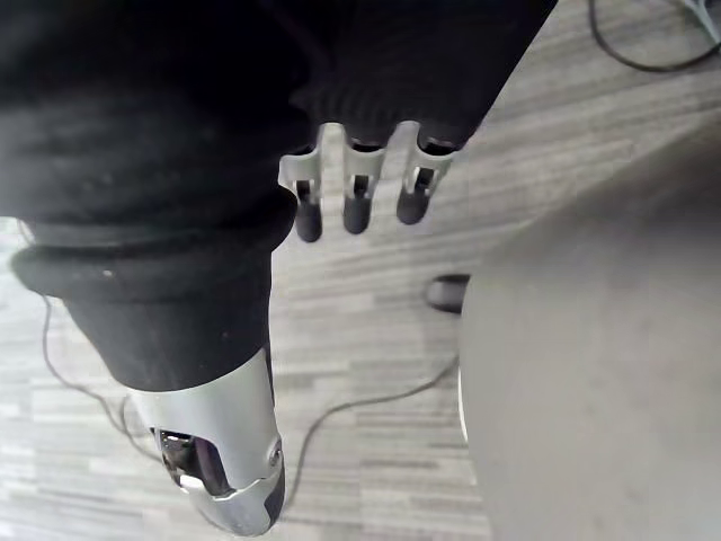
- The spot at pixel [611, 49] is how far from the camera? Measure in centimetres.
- 54.6 cm
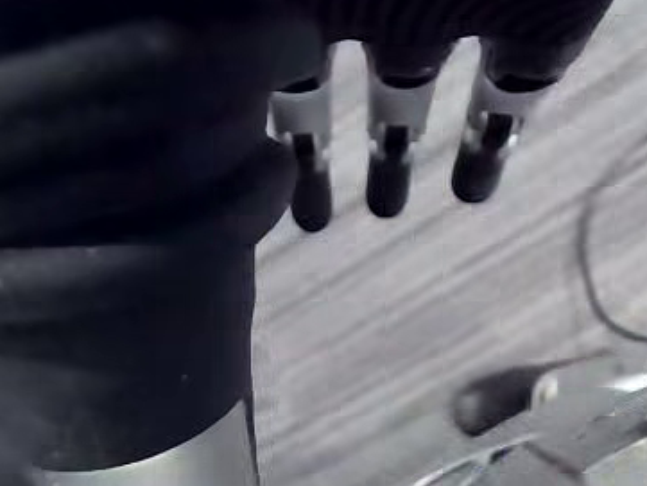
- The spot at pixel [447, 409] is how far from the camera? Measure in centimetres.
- 58.1 cm
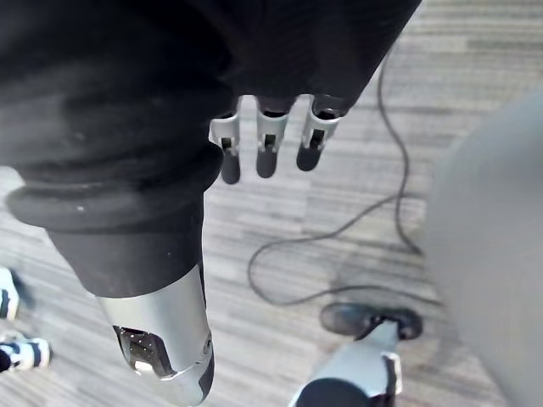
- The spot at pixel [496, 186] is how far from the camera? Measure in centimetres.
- 15.2 cm
